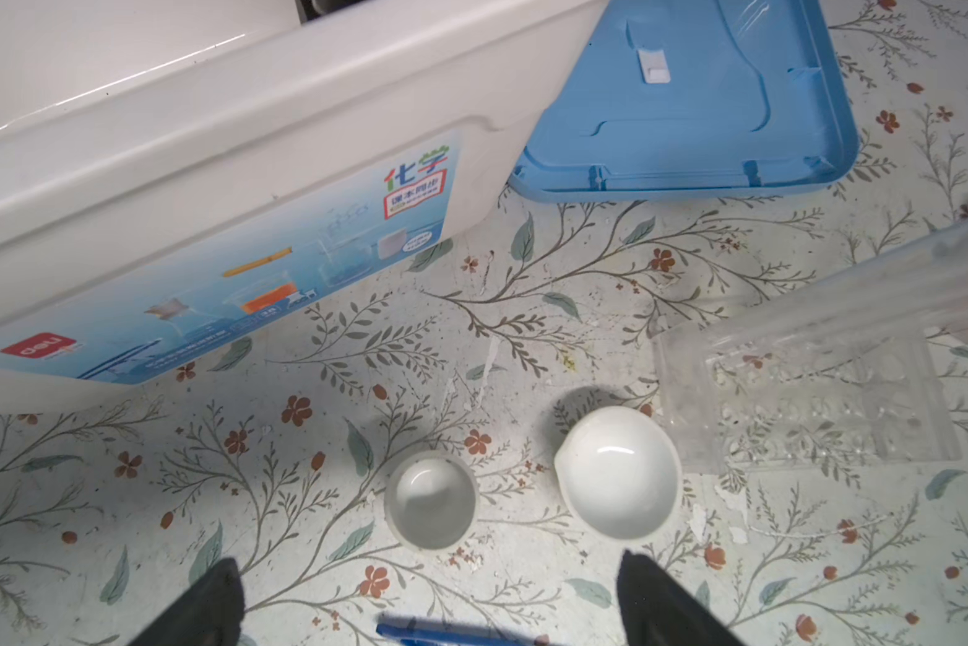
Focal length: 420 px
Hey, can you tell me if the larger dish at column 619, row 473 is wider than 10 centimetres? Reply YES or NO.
NO

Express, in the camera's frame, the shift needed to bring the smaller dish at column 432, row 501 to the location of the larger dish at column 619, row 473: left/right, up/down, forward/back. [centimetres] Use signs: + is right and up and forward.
(+10.4, +1.1, +0.9)

